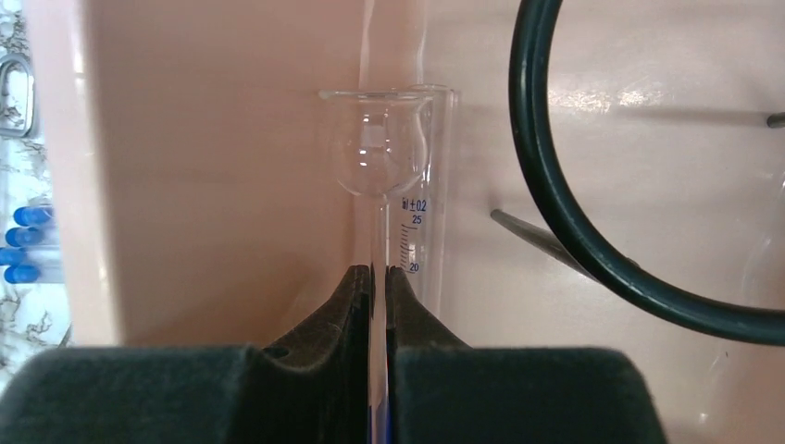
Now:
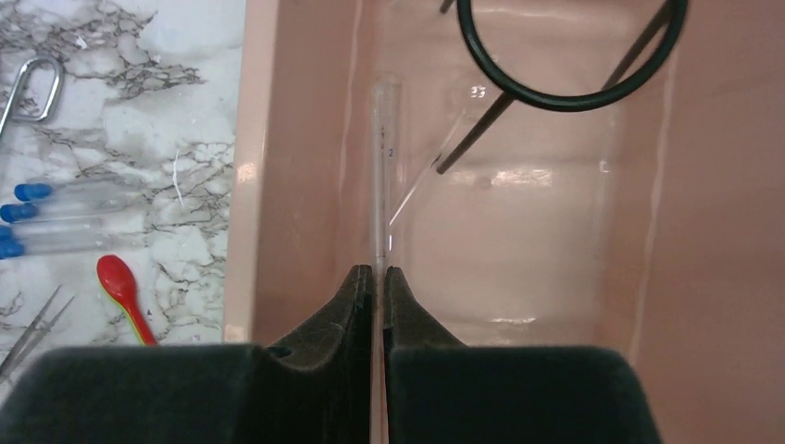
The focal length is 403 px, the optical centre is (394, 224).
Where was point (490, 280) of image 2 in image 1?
hidden
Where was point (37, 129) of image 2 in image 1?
[26, 143]
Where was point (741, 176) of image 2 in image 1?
out of view
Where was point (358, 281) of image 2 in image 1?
on the gripper
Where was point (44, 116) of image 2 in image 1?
[29, 128]
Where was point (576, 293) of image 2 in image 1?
[684, 396]
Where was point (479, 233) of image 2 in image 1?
[549, 305]
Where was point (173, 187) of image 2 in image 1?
hidden
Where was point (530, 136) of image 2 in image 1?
[644, 174]
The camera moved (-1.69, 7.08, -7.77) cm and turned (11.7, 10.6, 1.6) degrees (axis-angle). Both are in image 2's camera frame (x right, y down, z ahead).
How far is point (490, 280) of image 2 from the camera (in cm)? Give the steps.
In image 1: hidden, so can't triangulate
Depth by eye ≈ 27.1 cm
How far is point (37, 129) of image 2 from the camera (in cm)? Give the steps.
In image 1: (26, 143)
Lens distortion: small
Corrected for the turn = (26, 143) rotated by (-11.7, -10.6, -1.6) degrees = (-132, 231)
Disparity in x = -132 − 37 = -169 px
Pixels from centre = -132 − 394 = -526 px
Depth = (focal length × move right − pixels from centre × move ahead) ÷ disparity = (403 × (-1.69) − (-526) × (-7.77)) ÷ (-169) = (-681.07 − 4087.02) ÷ (-169) = -4768.09 ÷ (-169) = 28.2 cm
